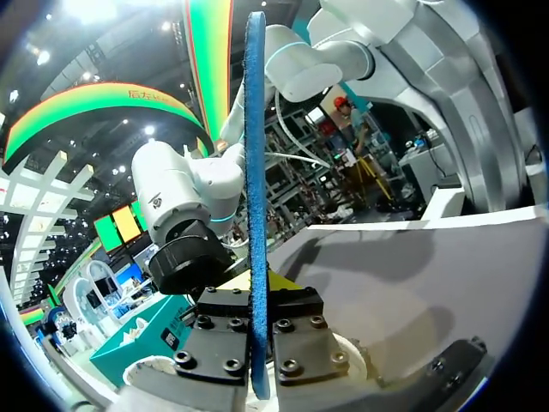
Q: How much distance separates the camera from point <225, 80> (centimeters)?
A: 423.1 centimeters
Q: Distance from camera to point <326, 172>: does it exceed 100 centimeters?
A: yes
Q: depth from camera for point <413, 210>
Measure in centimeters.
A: 148.4 centimeters
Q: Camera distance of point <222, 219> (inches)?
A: 14.1 inches
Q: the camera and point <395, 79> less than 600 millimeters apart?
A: yes
